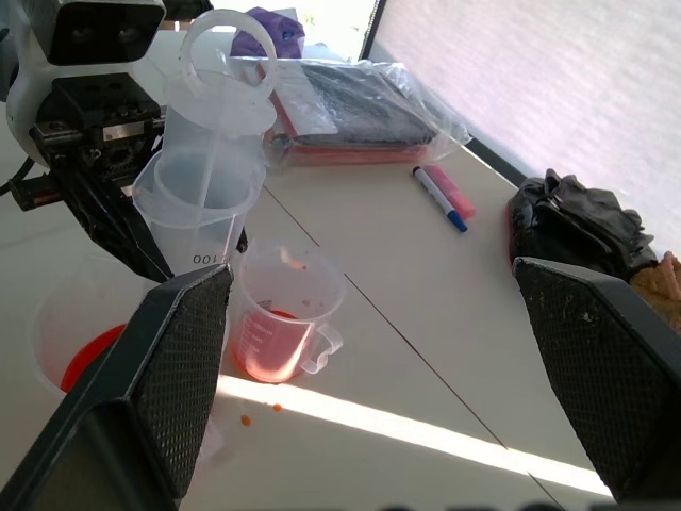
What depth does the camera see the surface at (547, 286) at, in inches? About 3.5 inches
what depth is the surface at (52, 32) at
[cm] About 15.9 centimetres
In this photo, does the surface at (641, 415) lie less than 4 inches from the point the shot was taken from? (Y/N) Y
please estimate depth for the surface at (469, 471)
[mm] About 343 millimetres
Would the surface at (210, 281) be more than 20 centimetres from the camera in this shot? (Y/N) N
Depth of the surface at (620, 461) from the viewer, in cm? About 6.7 centimetres
